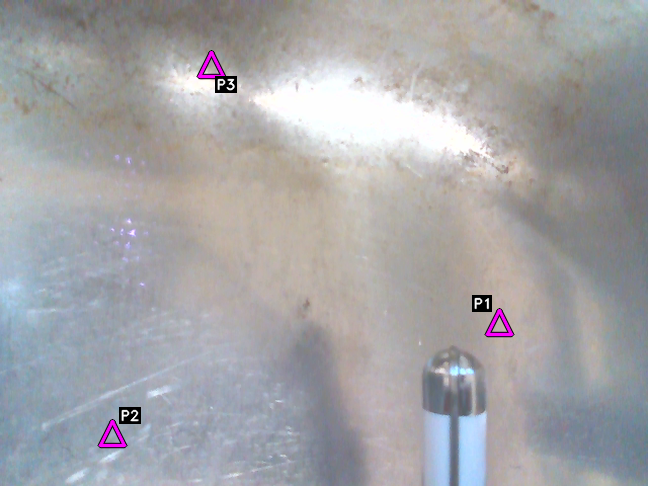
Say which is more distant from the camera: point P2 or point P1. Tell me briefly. Point P1.
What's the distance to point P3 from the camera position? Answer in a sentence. I'd say 15.2 centimeters.
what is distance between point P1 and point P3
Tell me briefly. roughly 11.6 centimeters
